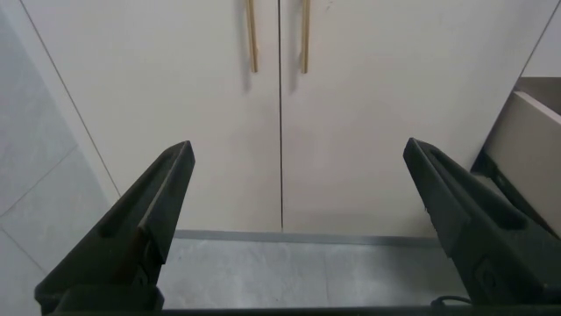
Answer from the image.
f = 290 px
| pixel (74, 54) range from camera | 48.1cm. |
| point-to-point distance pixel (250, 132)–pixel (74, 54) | 33.0cm. |
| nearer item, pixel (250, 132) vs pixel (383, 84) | Pixel (383, 84). |
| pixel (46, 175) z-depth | 53.0cm. |
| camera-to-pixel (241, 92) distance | 51.2cm. |
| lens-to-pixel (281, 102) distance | 52.1cm. |
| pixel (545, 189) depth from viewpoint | 42.4cm. |
